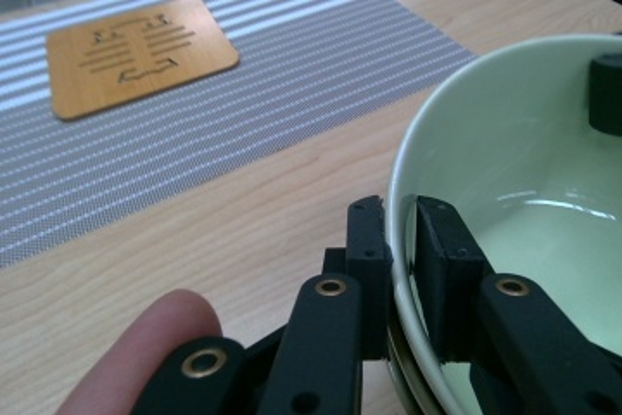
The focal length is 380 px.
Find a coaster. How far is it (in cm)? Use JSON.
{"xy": [137, 54], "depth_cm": 31.2}
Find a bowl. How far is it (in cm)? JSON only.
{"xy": [586, 241], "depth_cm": 16.5}
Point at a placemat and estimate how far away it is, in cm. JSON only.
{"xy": [215, 130], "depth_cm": 25.9}
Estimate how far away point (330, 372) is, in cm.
5.2
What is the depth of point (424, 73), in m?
0.293
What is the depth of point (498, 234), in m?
0.167
